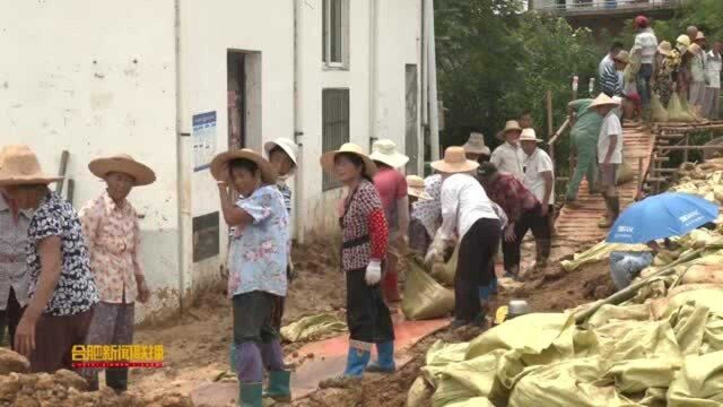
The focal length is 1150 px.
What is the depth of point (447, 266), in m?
10.695
